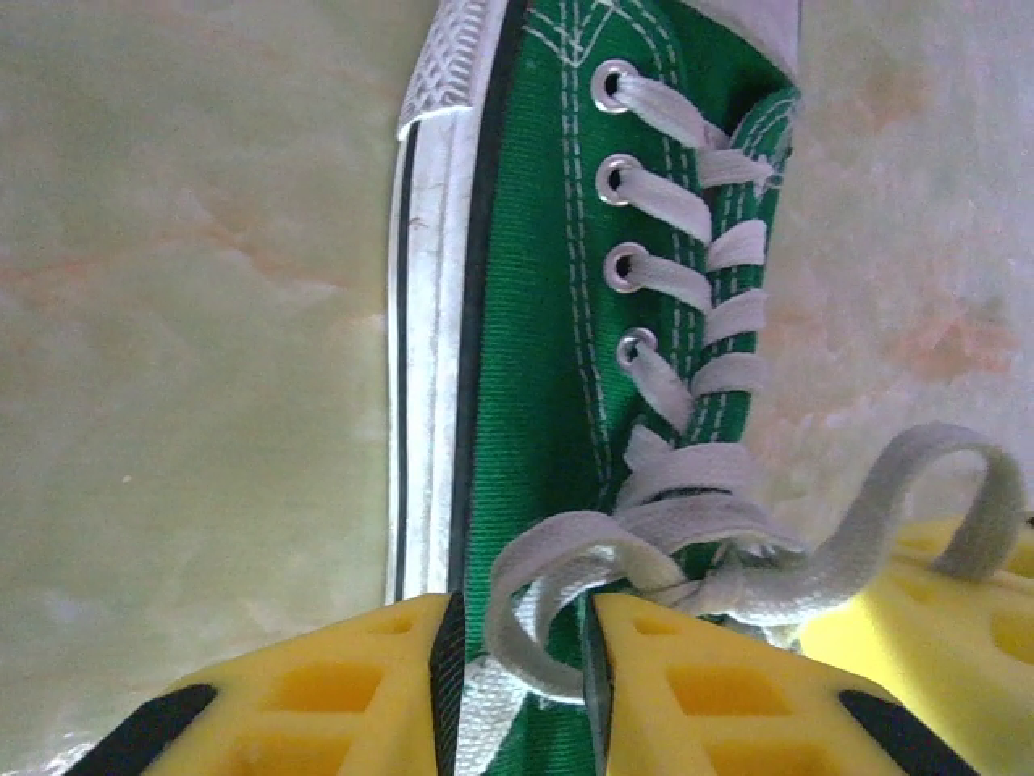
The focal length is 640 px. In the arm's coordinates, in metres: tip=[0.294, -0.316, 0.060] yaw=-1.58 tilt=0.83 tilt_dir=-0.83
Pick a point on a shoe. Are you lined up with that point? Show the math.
Shoe: at (593, 152)
Spot straight below the gripper: (524, 586)
Error right in the picture ≈ 0.024 m
Error up in the picture ≈ 0.075 m
Picture right, in the arm's axes = (cos(yaw), sin(yaw)) = (cos(-1.58), sin(-1.58)) = (-0.009, -1.000)
Picture up, in the arm's axes = (-sin(yaw), cos(yaw)) = (1.000, -0.009)
Move = error right * picture right + error up * picture up = 0.024 * (-0.009, -1.000) + 0.075 * (1.000, -0.009) = (0.075, -0.025) m
Target = tip + move = (0.294, -0.316) + (0.075, -0.025) = (0.369, -0.341) m
Length of the move = sqrt(0.075^2 + (-0.025)^2) = 0.079 m
Lined up (within 0.02 m)? 0.079 >= 0.02, so no
